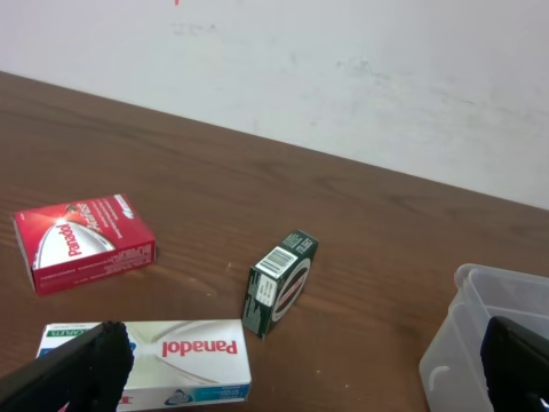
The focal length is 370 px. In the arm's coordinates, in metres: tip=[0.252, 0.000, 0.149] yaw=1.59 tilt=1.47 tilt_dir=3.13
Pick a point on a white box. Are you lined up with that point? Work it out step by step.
White box: pixel (192, 362)
Where the gripper would land, going straight down: below the image
Gap right in the image ≈ -0.029 m
Gap up in the image ≈ 0.081 m
Image right, in the arm's axes = (cos(yaw), sin(yaw)) = (cos(1.59), sin(1.59)) = (-0.019, 1.000)
Image up, in the arm's axes = (-sin(yaw), cos(yaw)) = (-1.000, -0.019)
Move = gap right × image right + gap up × image up = -0.029 × (-0.019, 1.000) + 0.081 × (-1.000, -0.019) = (-0.080, -0.031) m
Goal = tip + move = (0.252, 0.000) + (-0.080, -0.031) = (0.172, -0.031) m
Length of the move = √((-0.080)² + (-0.031)²) = 0.086 m
Lined up (within 0.02 m)? 0.086 ≥ 0.02, so no
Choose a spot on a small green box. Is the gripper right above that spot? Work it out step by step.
Small green box: pixel (278, 274)
Where the gripper would land, going straight down: below the image
Gap right in the image ≈ 0.014 m
Gap up in the image ≈ 0.133 m
Image right, in the arm's axes = (cos(yaw), sin(yaw)) = (cos(1.59), sin(1.59)) = (-0.019, 1.000)
Image up, in the arm's axes = (-sin(yaw), cos(yaw)) = (-1.000, -0.019)
Move = gap right × image right + gap up × image up = 0.014 × (-0.019, 1.000) + 0.133 × (-1.000, -0.019) = (-0.133, 0.011) m
Goal = tip + move = (0.252, 0.000) + (-0.133, 0.011) = (0.119, 0.011) m
Length of the move = √((-0.133)² + 0.011²) = 0.133 m
Lined up (within 0.02 m)? 0.133 ≥ 0.02, so no
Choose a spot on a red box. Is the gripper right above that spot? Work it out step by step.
Red box: pixel (85, 238)
Where the gripper would land, going straight down: below the image
Gap right in the image ≈ -0.136 m
Gap up in the image ≈ 0.168 m
Image right, in the arm's axes = (cos(yaw), sin(yaw)) = (cos(1.59), sin(1.59)) = (-0.019, 1.000)
Image up, in the arm's axes = (-sin(yaw), cos(yaw)) = (-1.000, -0.019)
Move = gap right × image right + gap up × image up = -0.136 × (-0.019, 1.000) + 0.168 × (-1.000, -0.019) = (-0.165, -0.139) m
Goal = tip + move = (0.252, 0.000) + (-0.165, -0.139) = (0.087, -0.139) m
Length of the move = √((-0.165)² + (-0.139)²) = 0.216 m
Lined up (within 0.02 m)? 0.216 ≥ 0.02, so no
